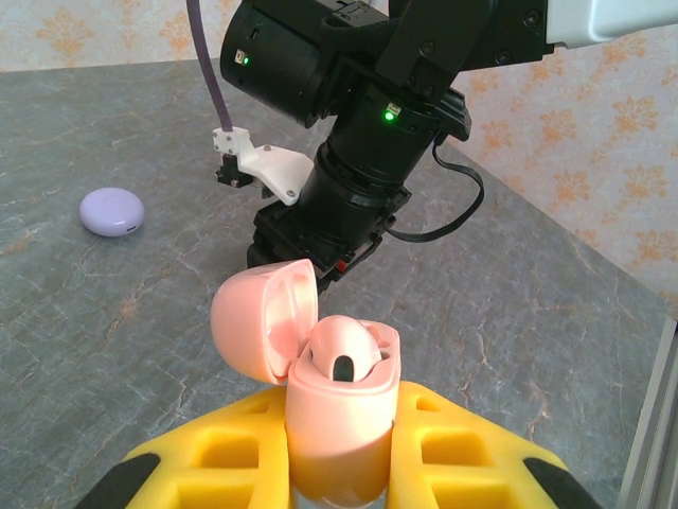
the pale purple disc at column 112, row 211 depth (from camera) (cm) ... 34.3
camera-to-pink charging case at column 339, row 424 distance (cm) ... 6.7
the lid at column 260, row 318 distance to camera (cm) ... 7.2
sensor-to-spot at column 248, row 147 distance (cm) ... 30.0
